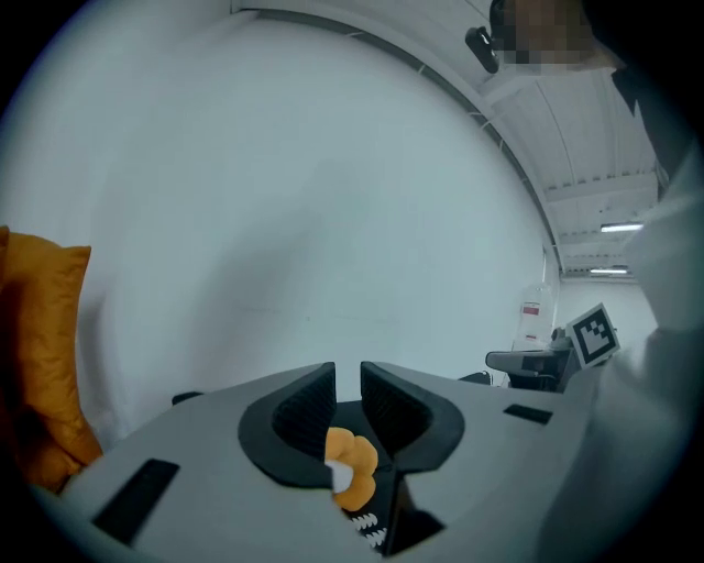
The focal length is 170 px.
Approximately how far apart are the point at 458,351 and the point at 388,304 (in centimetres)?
52.2

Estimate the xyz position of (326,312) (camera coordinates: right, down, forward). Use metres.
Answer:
(-0.069, 0.091, 0.468)

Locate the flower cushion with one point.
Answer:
[355, 467]

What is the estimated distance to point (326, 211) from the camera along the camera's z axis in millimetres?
466

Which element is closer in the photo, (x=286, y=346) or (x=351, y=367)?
(x=286, y=346)

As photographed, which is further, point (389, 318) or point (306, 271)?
point (389, 318)

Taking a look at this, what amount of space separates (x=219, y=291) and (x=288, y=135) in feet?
1.691

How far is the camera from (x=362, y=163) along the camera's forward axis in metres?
0.510

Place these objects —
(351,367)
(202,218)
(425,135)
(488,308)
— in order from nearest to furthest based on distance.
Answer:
(202,218)
(351,367)
(425,135)
(488,308)

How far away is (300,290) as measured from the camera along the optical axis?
0.441m

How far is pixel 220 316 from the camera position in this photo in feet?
1.179

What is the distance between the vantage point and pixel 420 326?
607 mm

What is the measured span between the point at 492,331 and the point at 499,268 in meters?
0.428

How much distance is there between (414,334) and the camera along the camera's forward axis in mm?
594

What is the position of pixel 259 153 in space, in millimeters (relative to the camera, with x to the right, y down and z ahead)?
(-270, -380, 383)

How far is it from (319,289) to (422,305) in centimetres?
40.4

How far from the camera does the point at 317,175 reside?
1.485 ft

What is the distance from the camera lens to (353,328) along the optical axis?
0.499m
